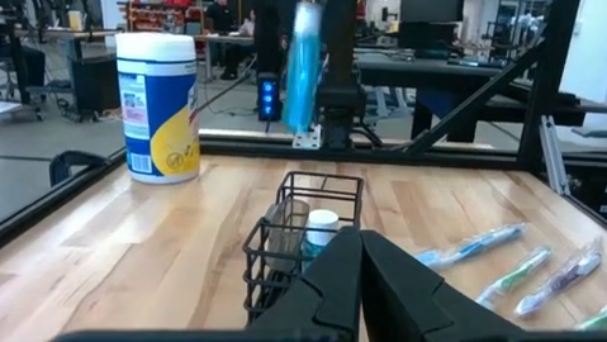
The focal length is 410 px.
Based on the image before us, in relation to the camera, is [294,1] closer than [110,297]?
Yes

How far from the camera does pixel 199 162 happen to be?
0.726m

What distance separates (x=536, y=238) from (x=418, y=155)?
29.2cm

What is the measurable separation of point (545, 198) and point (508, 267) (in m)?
0.251

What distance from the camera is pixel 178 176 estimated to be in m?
0.642

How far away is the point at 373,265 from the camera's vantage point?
0.086 m

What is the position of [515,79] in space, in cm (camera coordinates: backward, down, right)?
(-73.7, -16.9, 38.9)

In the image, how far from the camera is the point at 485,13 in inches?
170.43

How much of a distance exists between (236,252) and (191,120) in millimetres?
258

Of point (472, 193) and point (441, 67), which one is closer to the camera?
point (472, 193)

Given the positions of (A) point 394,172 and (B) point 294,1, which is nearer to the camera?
(B) point 294,1

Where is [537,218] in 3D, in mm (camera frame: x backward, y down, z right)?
(-570, 68, 336)

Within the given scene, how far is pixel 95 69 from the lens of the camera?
150.32 inches

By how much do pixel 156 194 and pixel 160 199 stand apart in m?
0.021

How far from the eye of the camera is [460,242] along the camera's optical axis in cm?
50.1

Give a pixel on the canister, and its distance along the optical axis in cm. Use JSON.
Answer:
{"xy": [157, 107], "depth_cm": 59.7}

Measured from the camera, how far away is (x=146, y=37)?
22.43 inches

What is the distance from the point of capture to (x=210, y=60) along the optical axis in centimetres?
447.2
